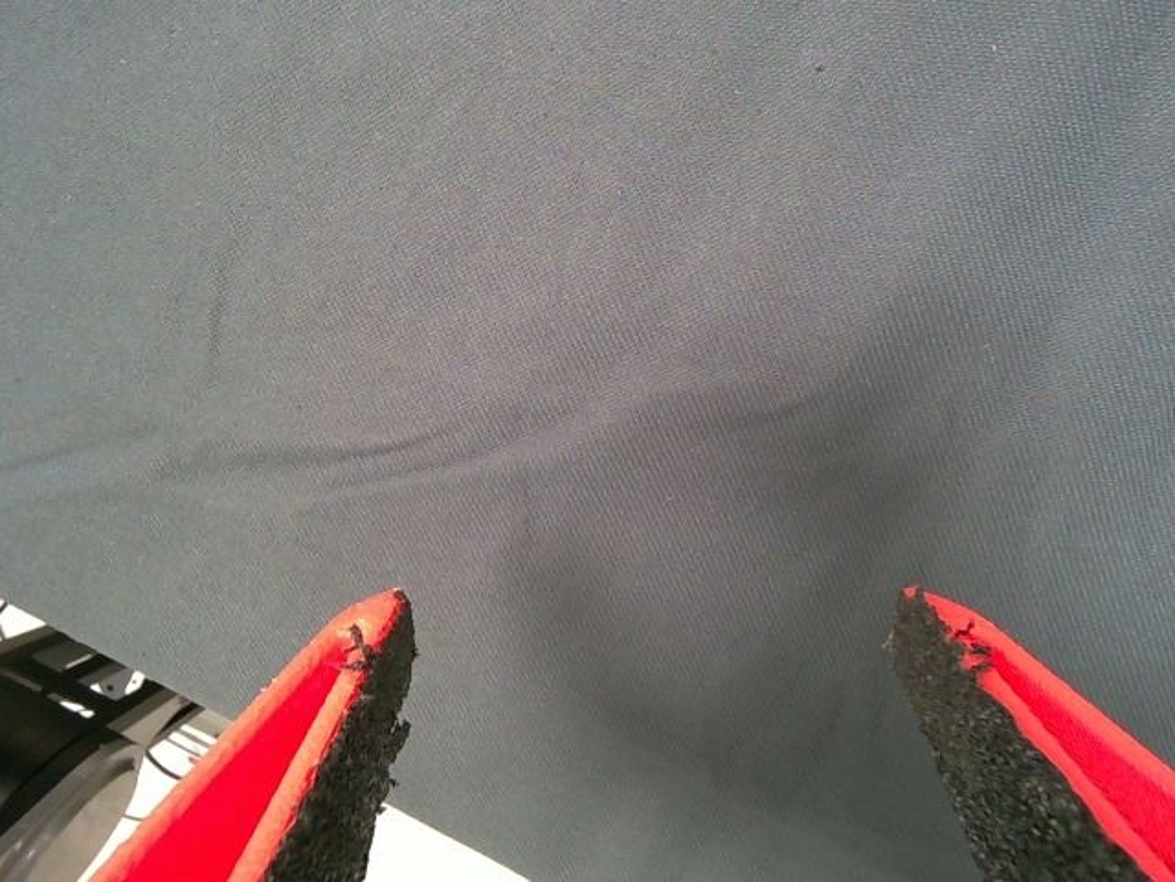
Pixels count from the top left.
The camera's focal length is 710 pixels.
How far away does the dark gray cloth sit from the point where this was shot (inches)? ~5.5 inches
